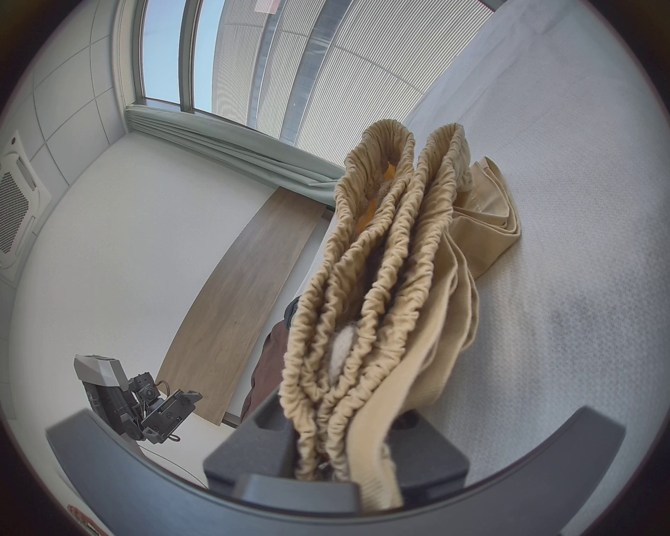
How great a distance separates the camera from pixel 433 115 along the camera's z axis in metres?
0.298

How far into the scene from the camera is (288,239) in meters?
1.117

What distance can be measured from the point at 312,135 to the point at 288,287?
3.103ft

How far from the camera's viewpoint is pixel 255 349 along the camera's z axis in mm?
823

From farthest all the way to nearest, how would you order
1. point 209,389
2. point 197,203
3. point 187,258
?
1. point 197,203
2. point 187,258
3. point 209,389

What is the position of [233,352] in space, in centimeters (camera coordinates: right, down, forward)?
(-48.9, 40.9, 76.9)

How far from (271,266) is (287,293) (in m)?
0.180

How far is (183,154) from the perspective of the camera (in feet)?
3.546

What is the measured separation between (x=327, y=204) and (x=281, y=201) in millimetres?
323

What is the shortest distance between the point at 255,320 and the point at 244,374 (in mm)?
283

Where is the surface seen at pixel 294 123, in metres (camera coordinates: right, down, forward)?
(-0.245, -0.910, 0.925)

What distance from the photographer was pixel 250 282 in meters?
0.933

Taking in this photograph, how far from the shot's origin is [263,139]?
3.126 ft

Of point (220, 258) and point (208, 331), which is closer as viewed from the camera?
point (208, 331)

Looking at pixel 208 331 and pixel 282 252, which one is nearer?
pixel 208 331

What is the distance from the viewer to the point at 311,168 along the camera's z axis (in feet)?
3.482

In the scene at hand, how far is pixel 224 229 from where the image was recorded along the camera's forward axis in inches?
40.21

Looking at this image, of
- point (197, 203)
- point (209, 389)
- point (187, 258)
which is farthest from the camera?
point (197, 203)

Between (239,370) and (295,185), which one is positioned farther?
(295,185)

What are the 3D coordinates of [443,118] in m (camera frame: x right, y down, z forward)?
(0.200, -0.274, 0.237)

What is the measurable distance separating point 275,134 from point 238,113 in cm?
35.3

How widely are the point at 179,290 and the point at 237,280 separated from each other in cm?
33.7

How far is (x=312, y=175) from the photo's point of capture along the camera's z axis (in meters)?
1.083
